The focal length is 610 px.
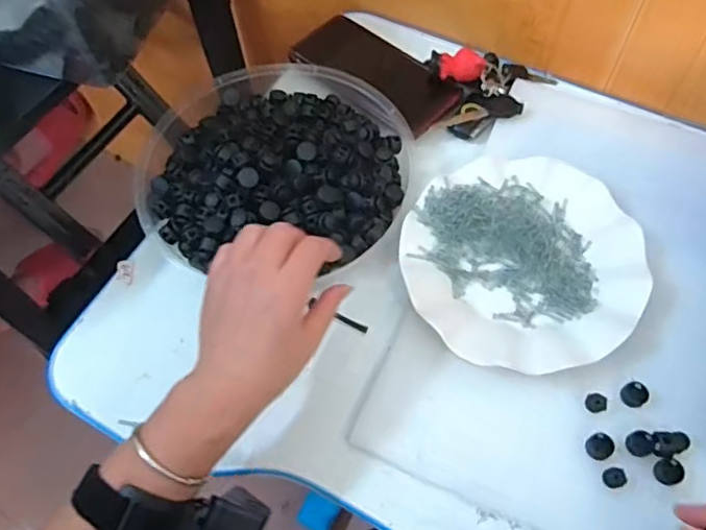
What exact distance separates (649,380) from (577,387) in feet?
0.173

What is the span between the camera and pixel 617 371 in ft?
1.434

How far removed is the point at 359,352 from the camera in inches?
18.36

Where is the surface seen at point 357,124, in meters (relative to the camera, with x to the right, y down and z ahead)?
(0.004, -0.127, 0.550)

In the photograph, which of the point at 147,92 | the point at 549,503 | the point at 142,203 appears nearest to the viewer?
the point at 549,503

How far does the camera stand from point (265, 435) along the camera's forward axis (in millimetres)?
442

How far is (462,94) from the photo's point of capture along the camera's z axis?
573mm

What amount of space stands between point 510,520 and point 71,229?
0.498 meters

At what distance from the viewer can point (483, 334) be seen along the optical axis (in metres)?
0.444

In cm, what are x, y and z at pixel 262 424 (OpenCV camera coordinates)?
(-6.7, 11.7, 44.6)

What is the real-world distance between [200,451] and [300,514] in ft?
2.299

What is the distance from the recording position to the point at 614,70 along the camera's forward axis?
57.1 cm

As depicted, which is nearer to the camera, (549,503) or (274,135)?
(549,503)

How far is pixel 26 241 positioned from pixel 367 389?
1.091 meters

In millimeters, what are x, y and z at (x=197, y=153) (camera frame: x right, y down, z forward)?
(-134, -96, 524)

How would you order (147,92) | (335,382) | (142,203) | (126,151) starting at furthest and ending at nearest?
(126,151) → (147,92) → (142,203) → (335,382)

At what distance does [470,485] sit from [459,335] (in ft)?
0.337

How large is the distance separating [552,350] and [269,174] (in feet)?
0.858

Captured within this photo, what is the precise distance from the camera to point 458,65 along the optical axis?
0.561m

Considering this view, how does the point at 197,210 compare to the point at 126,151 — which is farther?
the point at 126,151

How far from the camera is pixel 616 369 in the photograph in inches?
17.22

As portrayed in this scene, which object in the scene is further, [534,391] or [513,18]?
[513,18]

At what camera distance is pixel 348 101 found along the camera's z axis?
0.574m
